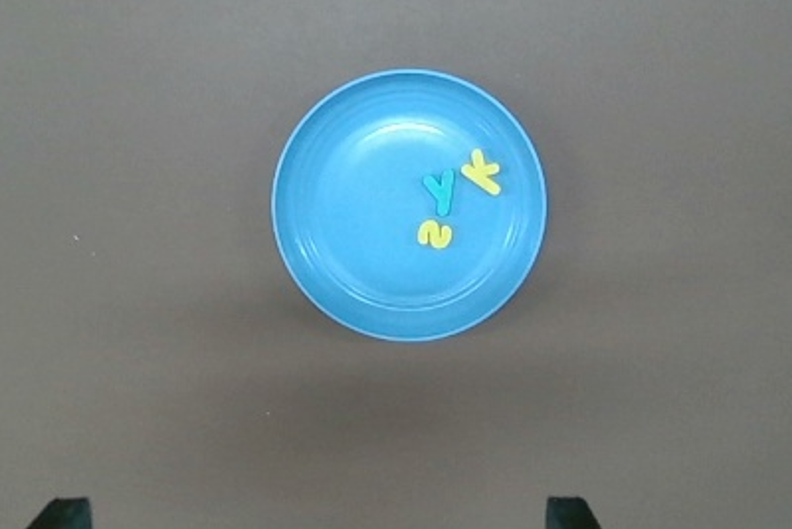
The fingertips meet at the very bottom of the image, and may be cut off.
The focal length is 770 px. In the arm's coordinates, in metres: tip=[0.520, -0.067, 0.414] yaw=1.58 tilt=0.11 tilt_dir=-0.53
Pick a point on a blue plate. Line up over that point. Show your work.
Blue plate: at (406, 234)
Going straight down, the gripper lands at: (387, 208)
Offset right in the picture ~ 0.015 m
Offset up in the picture ~ -0.020 m
Picture right, in the arm's axes = (cos(yaw), sin(yaw)) = (cos(1.58), sin(1.58)) = (-0.009, 1.000)
Picture up, in the arm's axes = (-sin(yaw), cos(yaw)) = (-1.000, -0.009)
Move = offset right * picture right + offset up * picture up = 0.015 * (-0.009, 1.000) + (-0.020) * (-1.000, -0.009) = (0.020, 0.015) m
Goal = tip + move = (0.520, -0.067) + (0.020, 0.015) = (0.540, -0.052) m
Distance to move = sqrt(0.020**2 + 0.015**2) = 0.025 m
Lined up before the move (within 0.02 m)? 0.025 >= 0.02, so no
